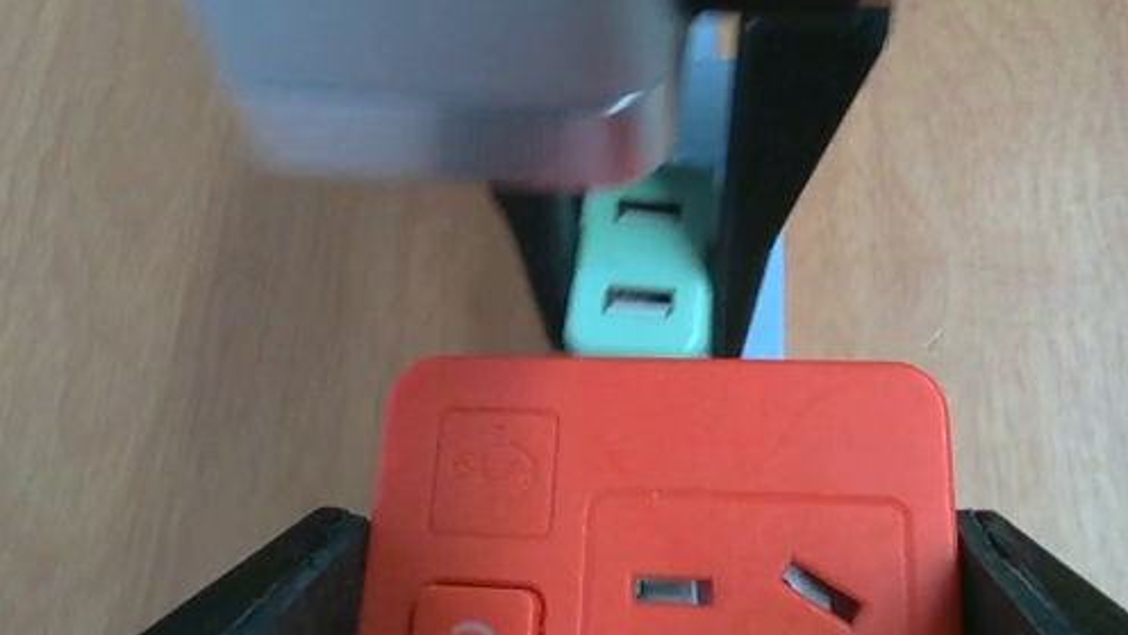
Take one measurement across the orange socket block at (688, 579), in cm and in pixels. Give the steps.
Actual span ≈ 5.7 cm
Edge pixels: (367, 579), (956, 579)
Apparent span = 956 - 367 = 589 px
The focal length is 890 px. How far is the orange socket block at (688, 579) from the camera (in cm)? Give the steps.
Depth = focal length × actual span / apparent span = 890 × 5.7 / 589 = 8.6 cm
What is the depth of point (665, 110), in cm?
7.7
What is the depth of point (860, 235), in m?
0.240
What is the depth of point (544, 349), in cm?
23.6
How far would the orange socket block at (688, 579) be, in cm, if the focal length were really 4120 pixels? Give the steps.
Depth = focal length × actual span / apparent span = 4120 × 5.7 / 589 = 39.9 cm
